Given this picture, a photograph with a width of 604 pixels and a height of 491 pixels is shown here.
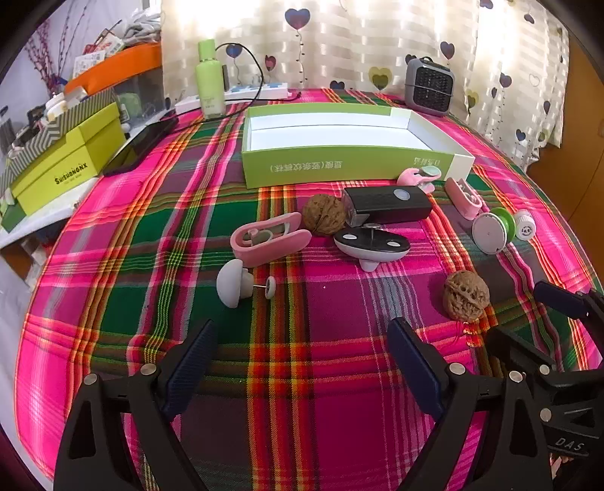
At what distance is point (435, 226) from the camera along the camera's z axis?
166mm

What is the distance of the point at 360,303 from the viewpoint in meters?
0.126

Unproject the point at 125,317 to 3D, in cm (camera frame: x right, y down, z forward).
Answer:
(-11.6, 3.9, 11.8)

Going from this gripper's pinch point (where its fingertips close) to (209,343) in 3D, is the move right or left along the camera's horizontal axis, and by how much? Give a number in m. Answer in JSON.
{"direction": "left", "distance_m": 0.044}

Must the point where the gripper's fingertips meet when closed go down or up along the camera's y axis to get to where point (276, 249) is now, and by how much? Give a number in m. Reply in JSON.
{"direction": "up", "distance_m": 0.040}

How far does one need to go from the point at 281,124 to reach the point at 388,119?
0.157m

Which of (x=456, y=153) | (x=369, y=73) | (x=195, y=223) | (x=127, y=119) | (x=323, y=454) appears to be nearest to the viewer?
(x=323, y=454)

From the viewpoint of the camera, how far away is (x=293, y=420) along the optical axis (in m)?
0.087

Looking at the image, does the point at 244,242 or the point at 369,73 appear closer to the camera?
the point at 244,242

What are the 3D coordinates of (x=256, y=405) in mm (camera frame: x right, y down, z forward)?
(-21, 69, 91)

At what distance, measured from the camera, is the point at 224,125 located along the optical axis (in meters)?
0.305

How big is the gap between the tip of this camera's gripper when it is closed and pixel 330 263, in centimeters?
3.8

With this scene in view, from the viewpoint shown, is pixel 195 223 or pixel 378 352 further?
pixel 195 223

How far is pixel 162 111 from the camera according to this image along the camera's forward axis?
441 millimetres

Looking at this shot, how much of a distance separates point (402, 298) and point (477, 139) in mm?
464

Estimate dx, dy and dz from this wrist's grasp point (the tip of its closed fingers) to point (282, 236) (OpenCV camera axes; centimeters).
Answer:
(-1.1, -4.7, 0.4)

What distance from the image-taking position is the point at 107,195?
0.675 feet

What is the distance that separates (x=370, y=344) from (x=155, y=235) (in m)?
0.173

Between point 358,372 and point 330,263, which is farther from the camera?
point 330,263

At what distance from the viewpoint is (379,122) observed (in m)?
0.288

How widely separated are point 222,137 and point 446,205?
0.281 metres

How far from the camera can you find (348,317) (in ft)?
0.398

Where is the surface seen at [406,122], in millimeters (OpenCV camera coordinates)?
(160, -207, 289)

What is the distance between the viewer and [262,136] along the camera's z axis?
0.852ft

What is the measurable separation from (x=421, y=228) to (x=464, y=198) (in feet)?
0.203

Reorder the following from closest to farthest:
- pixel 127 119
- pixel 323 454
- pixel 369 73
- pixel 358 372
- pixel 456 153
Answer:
pixel 323 454, pixel 358 372, pixel 456 153, pixel 127 119, pixel 369 73
